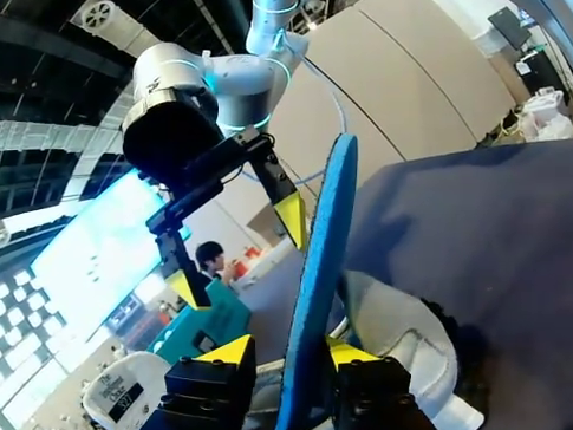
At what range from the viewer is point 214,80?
0.978ft

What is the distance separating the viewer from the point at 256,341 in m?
0.452

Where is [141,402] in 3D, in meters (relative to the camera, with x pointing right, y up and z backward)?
(-0.097, -0.119, -0.108)

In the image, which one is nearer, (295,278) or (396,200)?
(396,200)

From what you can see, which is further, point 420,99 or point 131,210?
point 420,99

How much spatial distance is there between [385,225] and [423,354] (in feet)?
1.291

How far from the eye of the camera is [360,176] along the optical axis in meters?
2.130

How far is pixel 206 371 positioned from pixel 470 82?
2853mm

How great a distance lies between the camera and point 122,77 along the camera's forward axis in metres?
3.894

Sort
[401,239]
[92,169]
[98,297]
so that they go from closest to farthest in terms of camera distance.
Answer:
[401,239] → [98,297] → [92,169]

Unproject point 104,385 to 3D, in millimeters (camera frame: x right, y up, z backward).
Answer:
(-113, -99, -94)

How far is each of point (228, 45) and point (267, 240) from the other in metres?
5.938

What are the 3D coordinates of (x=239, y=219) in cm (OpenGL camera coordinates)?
(-46.6, -3.7, -244.2)

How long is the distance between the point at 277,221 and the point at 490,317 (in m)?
1.648

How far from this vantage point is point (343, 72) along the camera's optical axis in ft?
6.235

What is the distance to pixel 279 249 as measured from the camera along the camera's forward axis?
1.773 m

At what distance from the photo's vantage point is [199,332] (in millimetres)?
430

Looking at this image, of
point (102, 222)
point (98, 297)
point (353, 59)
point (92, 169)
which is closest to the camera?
point (98, 297)

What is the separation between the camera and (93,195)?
5772 mm

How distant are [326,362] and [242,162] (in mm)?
162

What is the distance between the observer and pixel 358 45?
5.914 ft

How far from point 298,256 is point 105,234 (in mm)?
1269

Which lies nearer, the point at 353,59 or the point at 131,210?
the point at 131,210
